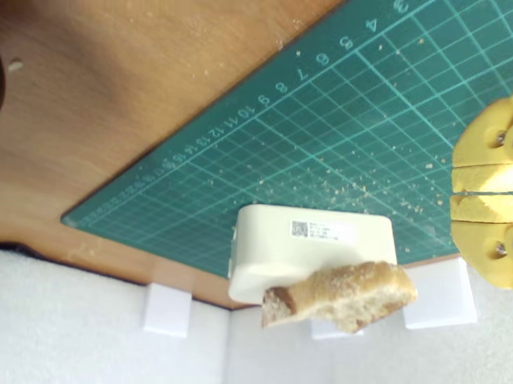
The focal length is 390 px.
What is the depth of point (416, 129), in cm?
25.0
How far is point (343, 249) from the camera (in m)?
0.337
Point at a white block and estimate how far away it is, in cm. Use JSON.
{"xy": [443, 307], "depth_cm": 42.8}
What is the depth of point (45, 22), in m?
0.210
